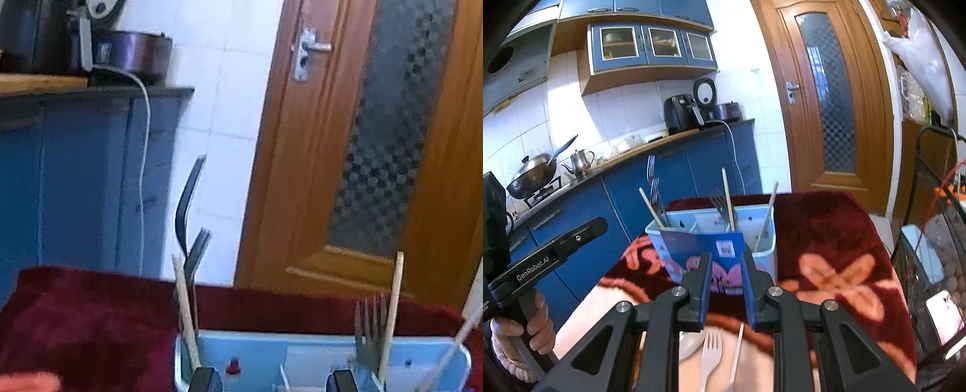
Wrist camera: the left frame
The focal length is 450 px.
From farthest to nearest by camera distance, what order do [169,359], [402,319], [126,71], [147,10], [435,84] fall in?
1. [147,10]
2. [435,84]
3. [126,71]
4. [402,319]
5. [169,359]

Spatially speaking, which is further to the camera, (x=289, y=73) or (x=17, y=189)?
(x=289, y=73)

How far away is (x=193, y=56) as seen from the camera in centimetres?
151.7

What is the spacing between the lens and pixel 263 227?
5.127 feet

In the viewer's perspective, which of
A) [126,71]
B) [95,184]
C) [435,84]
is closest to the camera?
[95,184]

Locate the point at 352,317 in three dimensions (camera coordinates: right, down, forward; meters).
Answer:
(0.134, 0.146, 0.516)

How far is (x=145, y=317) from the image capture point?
446 mm

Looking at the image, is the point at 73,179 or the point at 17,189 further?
the point at 73,179

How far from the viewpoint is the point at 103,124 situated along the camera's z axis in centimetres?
105.9

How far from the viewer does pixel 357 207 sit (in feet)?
4.903

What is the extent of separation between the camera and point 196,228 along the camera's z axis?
65.17 inches

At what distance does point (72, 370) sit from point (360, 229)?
1292 mm

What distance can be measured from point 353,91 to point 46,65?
36.50 inches

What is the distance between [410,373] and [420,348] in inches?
0.78

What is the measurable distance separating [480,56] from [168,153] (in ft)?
3.624

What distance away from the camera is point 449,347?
275mm

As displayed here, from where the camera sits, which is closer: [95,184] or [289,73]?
[95,184]

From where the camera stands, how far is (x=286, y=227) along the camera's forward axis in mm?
1548

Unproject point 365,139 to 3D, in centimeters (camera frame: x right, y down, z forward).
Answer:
(40.2, -19.5, 143.8)

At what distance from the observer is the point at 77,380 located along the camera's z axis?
0.333 metres

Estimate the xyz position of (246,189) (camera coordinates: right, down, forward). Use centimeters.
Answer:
(1.7, -2.4, 158.1)

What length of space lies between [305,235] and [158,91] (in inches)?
27.28

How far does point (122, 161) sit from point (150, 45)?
39.5 cm
